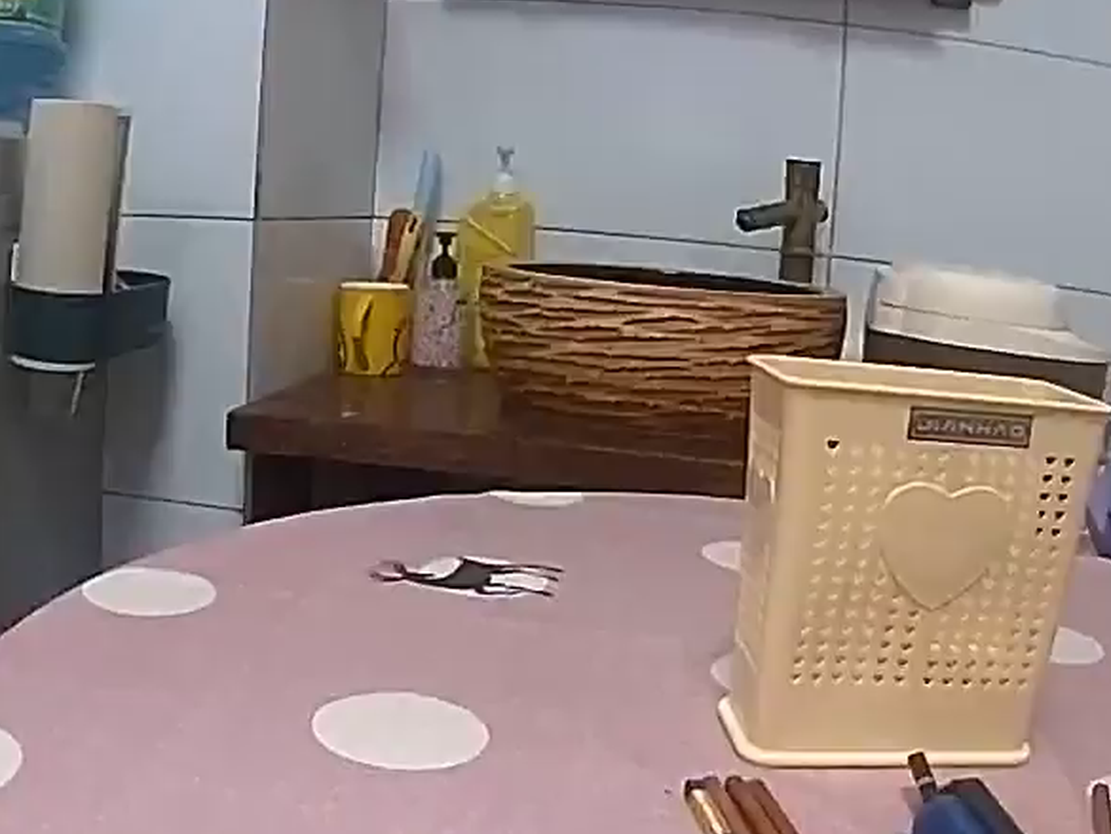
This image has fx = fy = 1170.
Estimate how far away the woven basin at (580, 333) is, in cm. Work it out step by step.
True span ~ 14.8 cm
Edges: (651, 427), (667, 270)
Apparent span = sqrt((667 - 651)**2 + (427 - 270)**2) = 158 px
Distance from the camera = focal length * true span / apparent span = 1170 * 14.8 / 158 = 109.6 cm
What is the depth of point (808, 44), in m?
1.36
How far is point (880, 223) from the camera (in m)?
1.39
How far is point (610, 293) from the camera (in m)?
1.05
